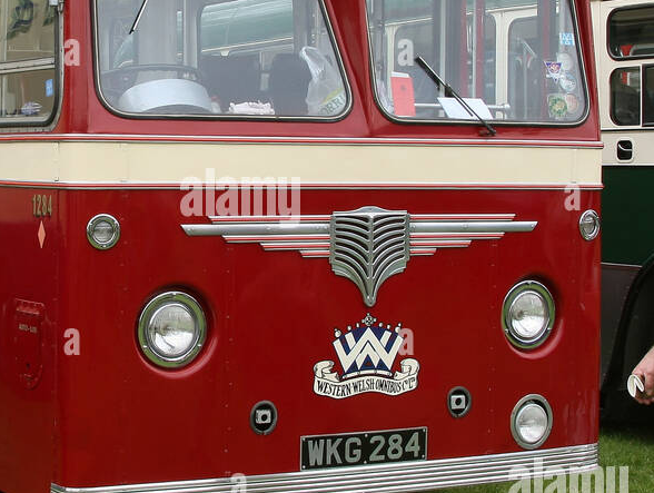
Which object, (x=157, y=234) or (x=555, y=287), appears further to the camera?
(x=555, y=287)

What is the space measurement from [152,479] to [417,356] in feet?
4.38

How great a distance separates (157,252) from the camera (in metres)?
6.10

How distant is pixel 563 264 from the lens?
7203 mm

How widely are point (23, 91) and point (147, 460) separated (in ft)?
5.37

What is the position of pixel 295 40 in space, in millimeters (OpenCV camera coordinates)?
(-138, -890, 6591)

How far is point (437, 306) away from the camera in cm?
679

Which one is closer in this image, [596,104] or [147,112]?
[147,112]

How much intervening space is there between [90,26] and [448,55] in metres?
1.75

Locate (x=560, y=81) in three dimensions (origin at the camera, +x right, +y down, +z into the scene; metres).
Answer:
(1.11, -0.78, 7.33)

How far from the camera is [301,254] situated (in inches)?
253

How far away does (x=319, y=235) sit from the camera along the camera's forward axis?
254 inches

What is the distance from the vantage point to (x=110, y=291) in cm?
602

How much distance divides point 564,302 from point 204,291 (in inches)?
74.9

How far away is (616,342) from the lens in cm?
985

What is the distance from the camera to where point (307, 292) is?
6451 mm

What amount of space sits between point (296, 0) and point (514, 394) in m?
2.07

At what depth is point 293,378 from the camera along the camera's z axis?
6.44m

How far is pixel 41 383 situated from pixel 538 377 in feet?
7.78

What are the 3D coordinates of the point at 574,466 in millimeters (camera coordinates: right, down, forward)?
(1169, 1043, 7283)
